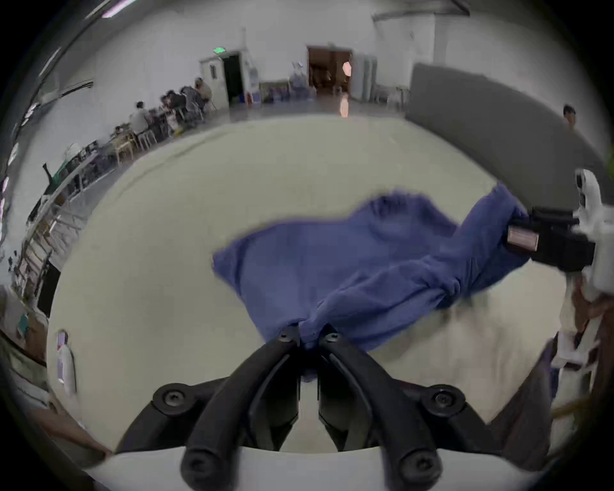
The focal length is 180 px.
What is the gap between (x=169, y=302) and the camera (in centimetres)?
22.7

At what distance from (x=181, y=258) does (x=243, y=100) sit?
24.755ft

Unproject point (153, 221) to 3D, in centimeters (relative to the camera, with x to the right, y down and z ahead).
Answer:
(-38.7, -6.4, 35.1)

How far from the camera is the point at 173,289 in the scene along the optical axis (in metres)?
0.241

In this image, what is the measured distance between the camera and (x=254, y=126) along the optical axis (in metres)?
0.795

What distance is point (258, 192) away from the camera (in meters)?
0.391

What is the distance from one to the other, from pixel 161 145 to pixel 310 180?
14.975ft

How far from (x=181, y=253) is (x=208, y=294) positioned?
11.5 cm

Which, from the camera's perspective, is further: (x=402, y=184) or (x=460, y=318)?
(x=402, y=184)

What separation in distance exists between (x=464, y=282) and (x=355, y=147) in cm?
53.5

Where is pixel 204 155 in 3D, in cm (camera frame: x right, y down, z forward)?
(-39.7, -35.3, 57.7)

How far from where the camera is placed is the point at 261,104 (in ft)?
14.995

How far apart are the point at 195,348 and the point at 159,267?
0.179 m

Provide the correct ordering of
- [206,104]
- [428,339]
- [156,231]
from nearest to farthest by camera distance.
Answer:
1. [428,339]
2. [156,231]
3. [206,104]

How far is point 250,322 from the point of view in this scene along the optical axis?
215 millimetres

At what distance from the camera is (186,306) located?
8.88 inches

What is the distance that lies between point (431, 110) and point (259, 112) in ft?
14.003

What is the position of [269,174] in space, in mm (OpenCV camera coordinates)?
(-99, -187, 442)

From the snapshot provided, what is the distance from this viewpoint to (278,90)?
430.2 centimetres

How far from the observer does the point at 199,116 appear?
3211mm

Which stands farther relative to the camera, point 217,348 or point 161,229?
point 161,229

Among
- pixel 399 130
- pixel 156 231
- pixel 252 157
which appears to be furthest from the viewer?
pixel 399 130

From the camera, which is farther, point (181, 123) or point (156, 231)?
point (181, 123)
